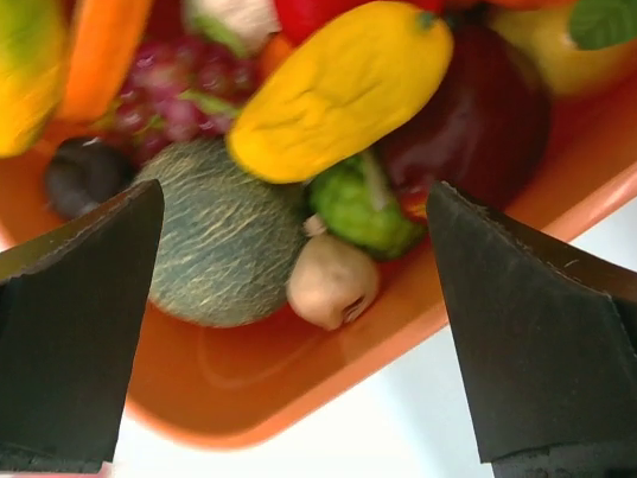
If the photo were read like a map with north at the top, which of the green melon or the yellow fruit at x=367, y=71 would be further north? The yellow fruit.
If this image were rotated 180 degrees, on which side of the green melon would the yellow fruit at x=367, y=71 be, left or right? Left.
To list the yellow fruit at x=367, y=71 after the green melon when naming things across the image from one edge to the other, which edge, left or right, do you begin at? Left.
Pushing a blind up over this picture from the bottom, which disappears first: the green melon or the yellow fruit at x=367, y=71? The green melon.
Which way should the wrist camera pan, right or left, to push the orange tub at x=211, y=388 out of the image soonest? Right.
